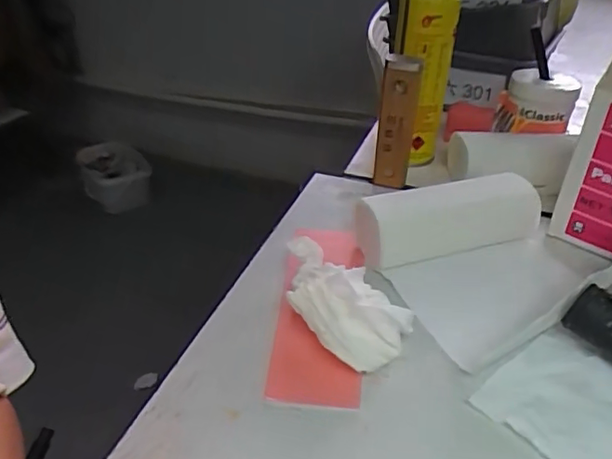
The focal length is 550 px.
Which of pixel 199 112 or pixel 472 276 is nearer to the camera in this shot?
pixel 472 276

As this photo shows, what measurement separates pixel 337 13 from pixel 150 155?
1069 mm

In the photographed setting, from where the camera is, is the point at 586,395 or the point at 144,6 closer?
the point at 586,395

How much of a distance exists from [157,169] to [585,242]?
1468mm

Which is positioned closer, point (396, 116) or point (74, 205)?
point (396, 116)

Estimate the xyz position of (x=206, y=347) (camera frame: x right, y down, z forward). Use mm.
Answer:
(-53, 62, 291)

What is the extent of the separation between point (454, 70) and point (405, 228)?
220mm

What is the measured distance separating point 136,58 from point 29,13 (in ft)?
0.90

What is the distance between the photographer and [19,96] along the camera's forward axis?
1451mm

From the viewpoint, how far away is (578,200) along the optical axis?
35.2 cm

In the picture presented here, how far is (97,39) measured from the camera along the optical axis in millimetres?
1384

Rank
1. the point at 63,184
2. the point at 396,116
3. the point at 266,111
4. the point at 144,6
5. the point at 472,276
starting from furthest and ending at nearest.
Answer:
1. the point at 63,184
2. the point at 266,111
3. the point at 144,6
4. the point at 396,116
5. the point at 472,276

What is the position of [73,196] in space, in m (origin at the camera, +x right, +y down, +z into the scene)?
(-0.739, -0.105, 1.761)

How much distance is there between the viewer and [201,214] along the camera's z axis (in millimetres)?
1731

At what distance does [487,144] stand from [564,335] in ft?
0.58

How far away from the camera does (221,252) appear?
1777mm

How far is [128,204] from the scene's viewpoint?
5.206ft

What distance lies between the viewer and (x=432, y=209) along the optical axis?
336 mm

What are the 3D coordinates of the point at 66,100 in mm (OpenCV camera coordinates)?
(-639, -344, 1475)

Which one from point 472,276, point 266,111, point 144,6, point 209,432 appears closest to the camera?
point 209,432

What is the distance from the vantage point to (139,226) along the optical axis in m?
1.76

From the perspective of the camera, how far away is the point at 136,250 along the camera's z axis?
1.79 metres

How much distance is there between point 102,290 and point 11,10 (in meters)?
0.88
